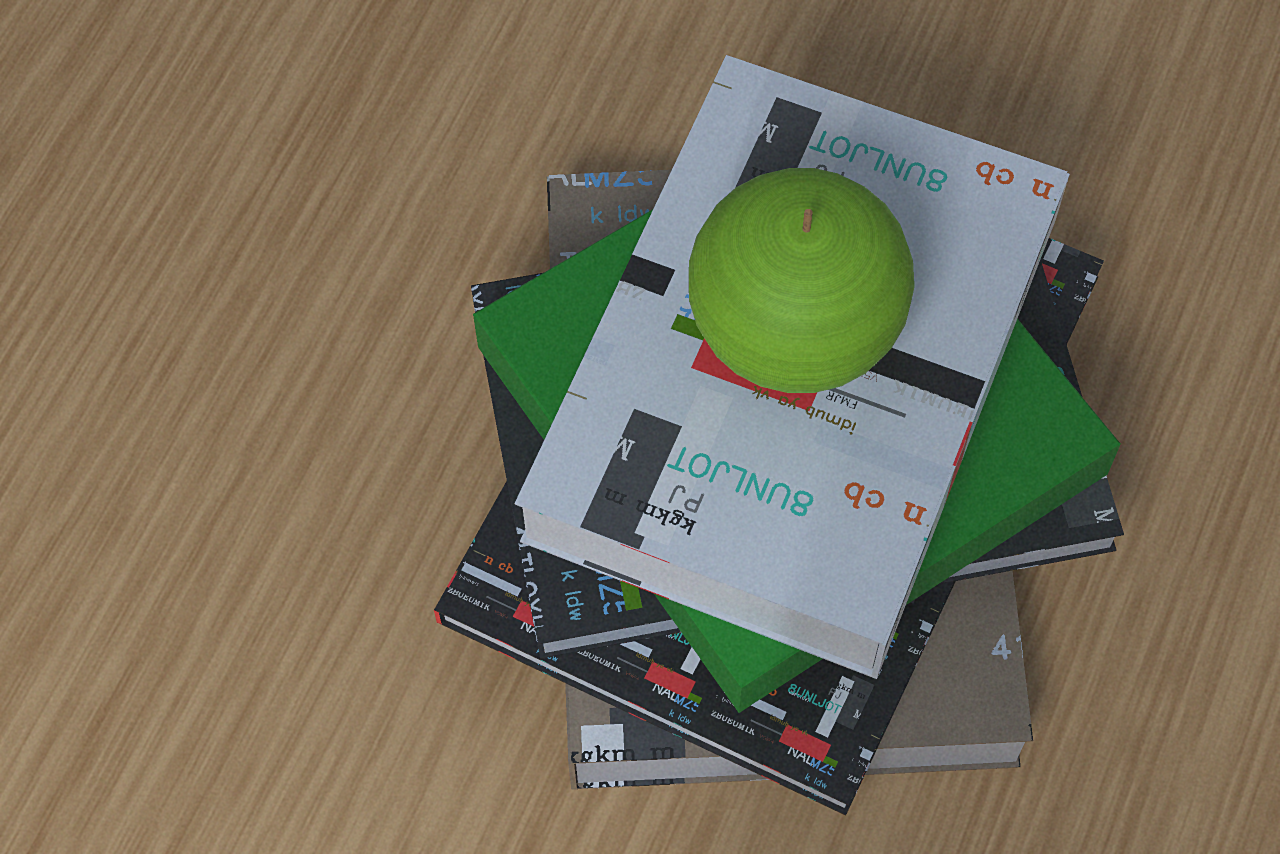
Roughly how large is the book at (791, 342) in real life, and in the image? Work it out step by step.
Physical size ≈ 18.7 cm
Edge pixels: (689, 606), (883, 109)
Size in pixels = sqrt((883 - 689)^2 + (606 - 109)^2) = 534 px
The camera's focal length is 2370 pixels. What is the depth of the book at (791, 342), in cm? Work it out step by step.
Depth = focal length * physical size / size in pixels = 2370 * 18.7 / 534 = 83.0 cm
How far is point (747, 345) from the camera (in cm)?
73.3
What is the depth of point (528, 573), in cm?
81.5
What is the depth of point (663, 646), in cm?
82.0
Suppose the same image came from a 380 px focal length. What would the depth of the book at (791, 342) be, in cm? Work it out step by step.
Depth = focal length * physical size / size in pixels = 380 * 18.7 / 534 = 13.3 cm
